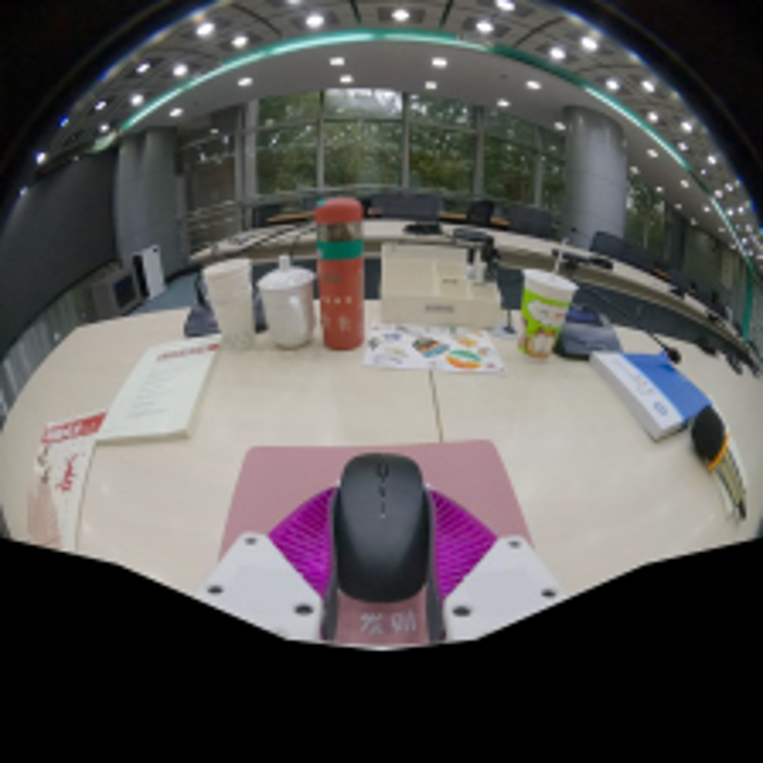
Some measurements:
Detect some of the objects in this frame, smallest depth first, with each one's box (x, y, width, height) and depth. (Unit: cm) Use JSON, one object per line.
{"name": "pink mouse pad", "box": [221, 439, 310, 116], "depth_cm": 25.7}
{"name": "white booklet", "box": [99, 334, 122, 109], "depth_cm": 32.9}
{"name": "red thermos bottle", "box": [313, 198, 51, 153], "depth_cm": 35.0}
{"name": "green paper cup", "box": [518, 269, 58, 89], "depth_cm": 37.2}
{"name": "white lidded mug", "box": [259, 255, 58, 92], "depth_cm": 39.3}
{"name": "white paper cup", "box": [211, 286, 44, 65], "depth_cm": 43.1}
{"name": "colorful sticker sheet", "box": [364, 324, 140, 47], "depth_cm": 46.8}
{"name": "beige storage box", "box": [382, 242, 122, 85], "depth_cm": 53.1}

